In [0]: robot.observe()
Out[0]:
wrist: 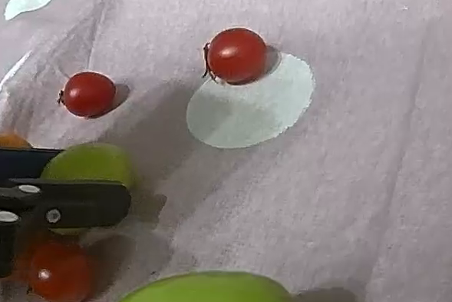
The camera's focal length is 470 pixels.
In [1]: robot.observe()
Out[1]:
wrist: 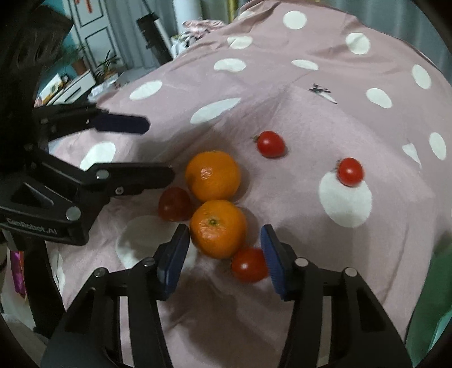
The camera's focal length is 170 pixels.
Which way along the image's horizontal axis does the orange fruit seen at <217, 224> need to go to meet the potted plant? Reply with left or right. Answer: left
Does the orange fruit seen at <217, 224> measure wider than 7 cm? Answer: no
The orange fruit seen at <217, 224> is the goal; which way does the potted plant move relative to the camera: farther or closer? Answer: closer
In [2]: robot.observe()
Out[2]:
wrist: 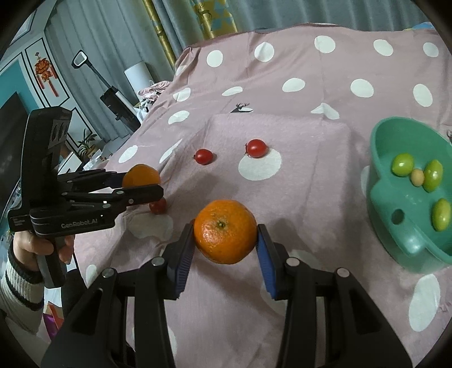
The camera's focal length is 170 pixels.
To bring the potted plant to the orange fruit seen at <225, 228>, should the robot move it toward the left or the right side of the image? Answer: right
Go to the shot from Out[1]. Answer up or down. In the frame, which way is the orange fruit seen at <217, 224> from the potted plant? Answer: down
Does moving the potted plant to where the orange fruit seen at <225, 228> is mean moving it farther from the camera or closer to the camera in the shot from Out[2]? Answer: closer
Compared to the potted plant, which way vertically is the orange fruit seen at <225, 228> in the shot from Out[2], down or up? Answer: down
